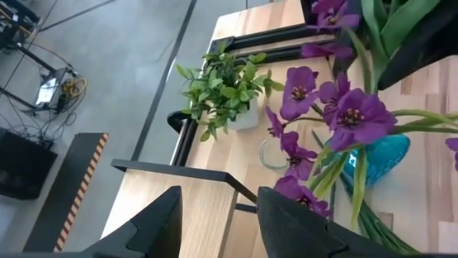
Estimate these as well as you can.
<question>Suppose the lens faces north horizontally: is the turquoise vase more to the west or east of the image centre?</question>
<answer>east</answer>
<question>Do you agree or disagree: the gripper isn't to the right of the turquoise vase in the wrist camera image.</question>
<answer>agree</answer>
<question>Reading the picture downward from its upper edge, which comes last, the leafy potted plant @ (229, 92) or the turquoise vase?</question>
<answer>the turquoise vase</answer>
